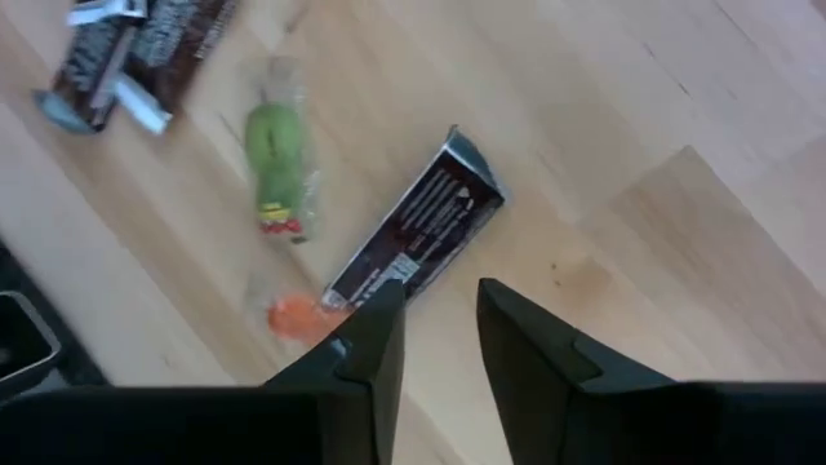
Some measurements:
(1) Figure out the three-component gripper-frame offset to the dark mini bar located at (416, 222). Answer in cm.
Solution: left by 0.8, up by 0.6, forward by 4.2
